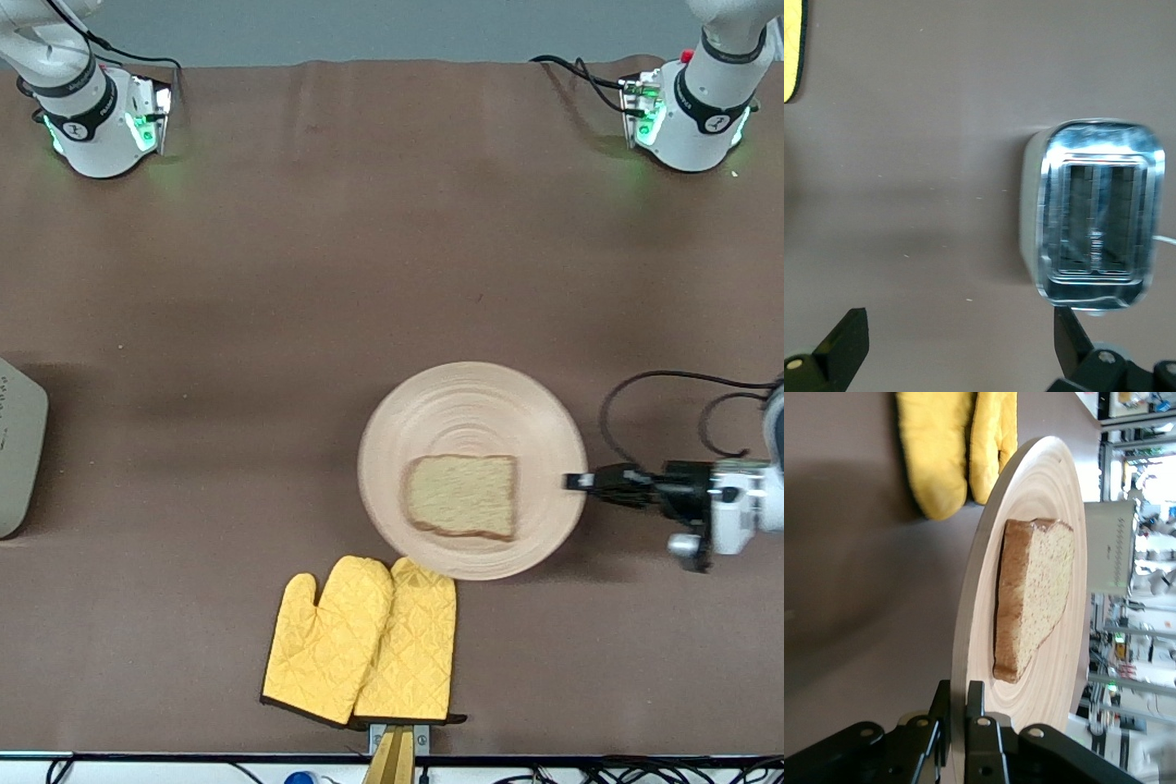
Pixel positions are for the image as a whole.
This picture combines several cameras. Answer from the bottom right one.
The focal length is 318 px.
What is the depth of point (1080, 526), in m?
0.315
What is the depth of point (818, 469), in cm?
20.3
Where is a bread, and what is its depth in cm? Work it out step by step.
Pixel: (1035, 589)
Opposite edges: (1023, 674), (1041, 518)
Size in pixels = √((1041 − 1023)² + (674 − 518)²) = 157 px
Actual size ≈ 10.8 cm
Depth = focal length × actual size ÷ size in pixels = 318 × 10.8 ÷ 157 = 21.9 cm
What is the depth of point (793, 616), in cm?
19.5
